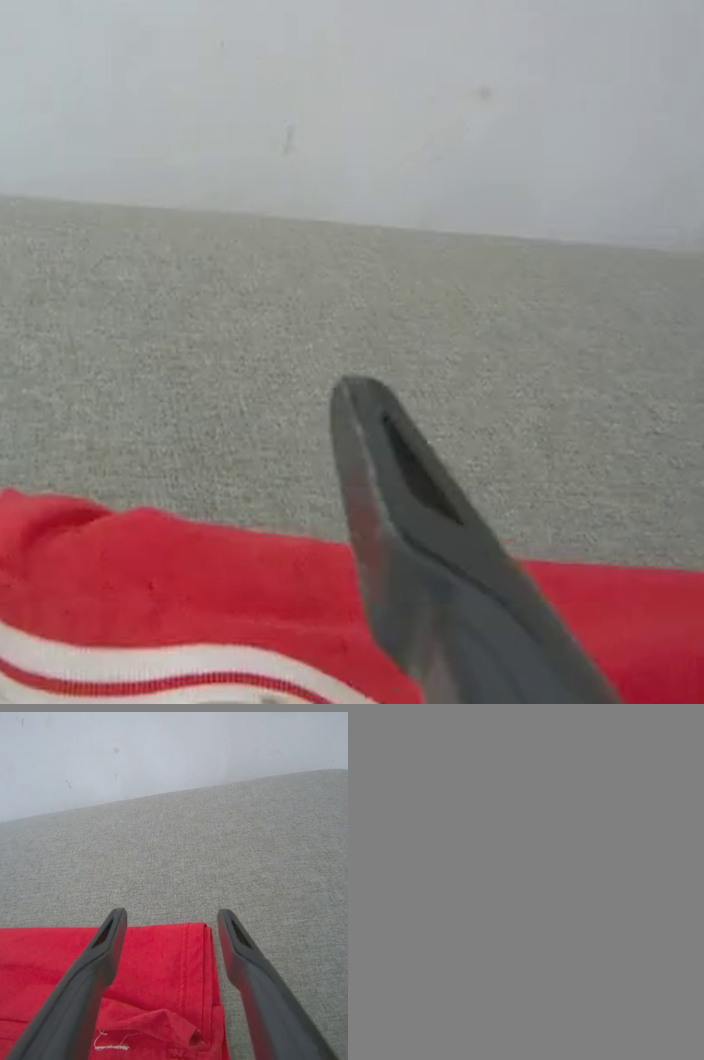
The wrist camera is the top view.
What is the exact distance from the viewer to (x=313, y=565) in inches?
9.22

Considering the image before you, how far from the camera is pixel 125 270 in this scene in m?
0.353

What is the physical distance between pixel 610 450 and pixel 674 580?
58mm

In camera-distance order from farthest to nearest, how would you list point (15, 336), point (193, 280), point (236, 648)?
point (193, 280) → point (15, 336) → point (236, 648)

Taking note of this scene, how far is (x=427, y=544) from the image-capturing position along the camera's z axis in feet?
0.263

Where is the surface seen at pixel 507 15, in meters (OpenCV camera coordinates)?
(0.096, -0.212, 0.567)

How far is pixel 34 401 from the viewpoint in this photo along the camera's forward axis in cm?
27.5

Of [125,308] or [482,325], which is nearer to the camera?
[125,308]

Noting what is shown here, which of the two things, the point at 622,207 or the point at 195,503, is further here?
the point at 622,207

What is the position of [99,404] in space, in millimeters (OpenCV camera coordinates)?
(-82, 18, 281)

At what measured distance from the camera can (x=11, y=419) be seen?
0.265m

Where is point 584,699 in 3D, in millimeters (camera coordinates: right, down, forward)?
(16, 25, 69)

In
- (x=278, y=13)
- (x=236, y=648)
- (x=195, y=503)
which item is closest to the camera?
(x=236, y=648)

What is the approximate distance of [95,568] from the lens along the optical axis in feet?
0.690

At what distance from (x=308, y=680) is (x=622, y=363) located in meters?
0.223

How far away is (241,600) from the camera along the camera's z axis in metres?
0.219

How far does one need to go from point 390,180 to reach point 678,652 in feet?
1.386

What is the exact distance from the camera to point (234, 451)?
0.276 m

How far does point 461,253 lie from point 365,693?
10.45 inches

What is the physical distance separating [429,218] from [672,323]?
0.262 m

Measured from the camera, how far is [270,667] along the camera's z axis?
19.7 centimetres

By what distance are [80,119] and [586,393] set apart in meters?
0.356

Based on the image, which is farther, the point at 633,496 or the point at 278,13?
the point at 278,13
